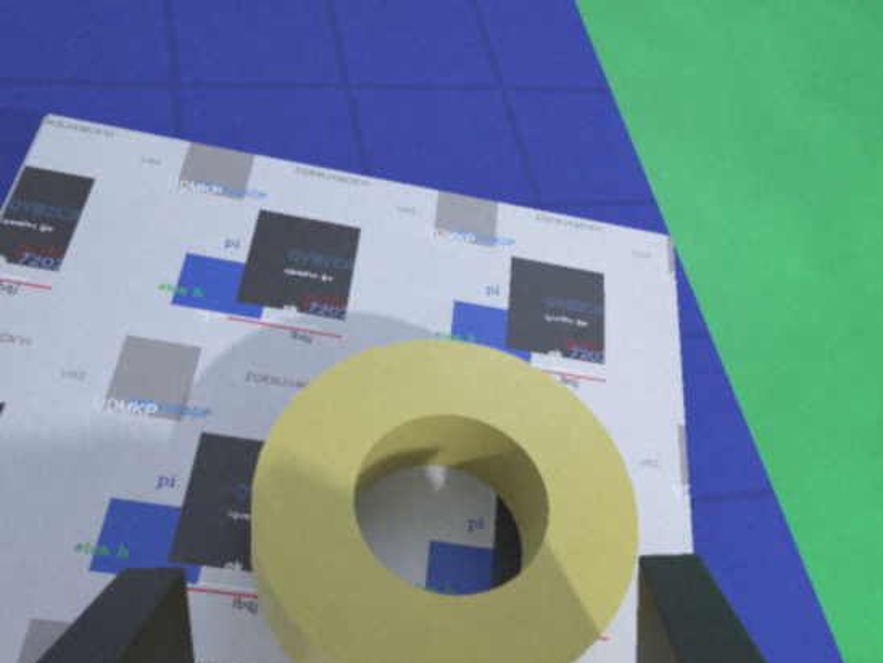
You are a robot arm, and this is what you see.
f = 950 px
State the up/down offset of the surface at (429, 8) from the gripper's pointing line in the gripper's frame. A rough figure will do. up by 4in
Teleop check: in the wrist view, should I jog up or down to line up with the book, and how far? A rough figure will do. up by 1in
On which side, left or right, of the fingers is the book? left
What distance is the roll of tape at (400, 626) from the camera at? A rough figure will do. ~5in
